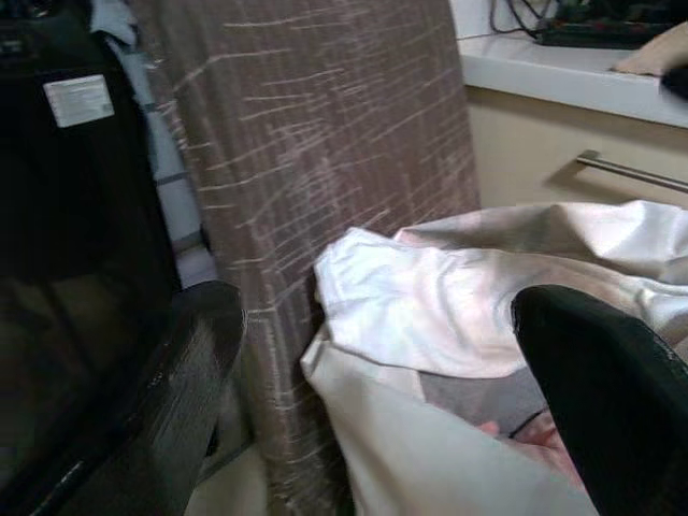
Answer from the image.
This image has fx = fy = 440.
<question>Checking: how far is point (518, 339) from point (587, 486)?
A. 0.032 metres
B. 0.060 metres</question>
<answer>A. 0.032 metres</answer>
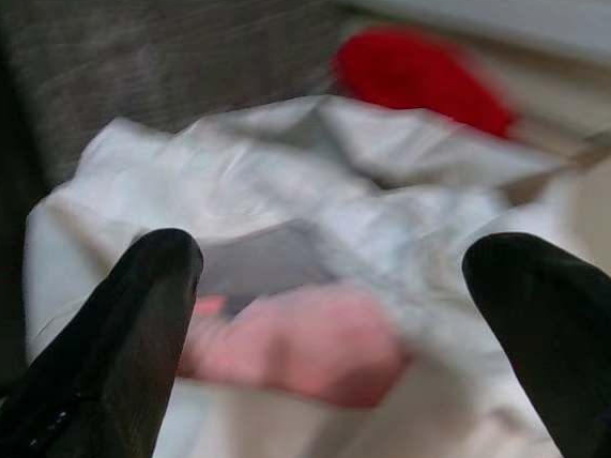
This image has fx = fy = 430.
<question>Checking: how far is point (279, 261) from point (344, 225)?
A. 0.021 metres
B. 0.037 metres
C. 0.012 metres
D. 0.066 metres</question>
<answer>D. 0.066 metres</answer>
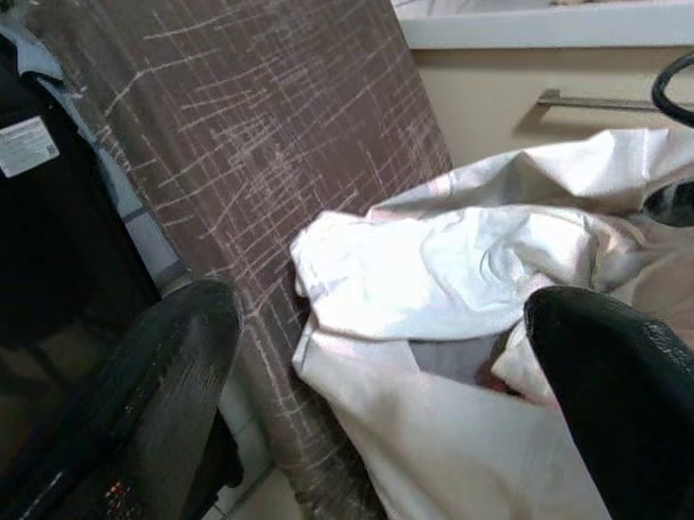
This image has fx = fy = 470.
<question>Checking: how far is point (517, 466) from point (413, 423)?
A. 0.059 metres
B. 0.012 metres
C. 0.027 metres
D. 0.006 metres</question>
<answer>A. 0.059 metres</answer>
